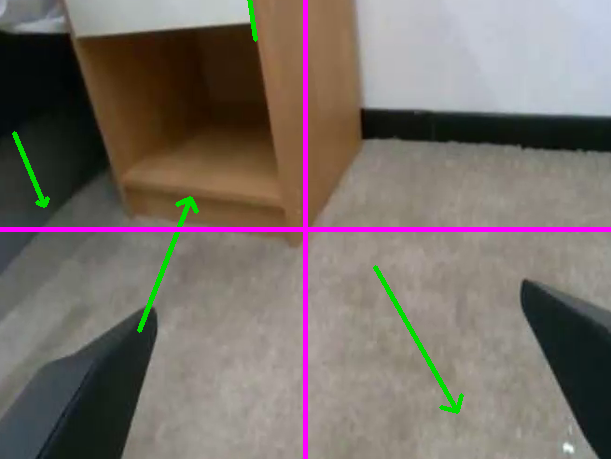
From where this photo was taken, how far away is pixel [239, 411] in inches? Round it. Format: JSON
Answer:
{"answer_in": 22}
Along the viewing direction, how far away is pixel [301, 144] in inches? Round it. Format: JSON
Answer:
{"answer_in": 30}
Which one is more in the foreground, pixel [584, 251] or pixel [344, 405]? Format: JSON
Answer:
{"answer": "pixel [344, 405]"}
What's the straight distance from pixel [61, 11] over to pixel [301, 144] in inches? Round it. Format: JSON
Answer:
{"answer_in": 19}
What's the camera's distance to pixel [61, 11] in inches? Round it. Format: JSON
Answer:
{"answer_in": 33}
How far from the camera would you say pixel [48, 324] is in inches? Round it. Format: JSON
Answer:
{"answer_in": 29}
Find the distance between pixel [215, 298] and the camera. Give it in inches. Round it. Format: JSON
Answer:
{"answer_in": 28}
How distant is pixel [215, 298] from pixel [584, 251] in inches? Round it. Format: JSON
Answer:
{"answer_in": 21}
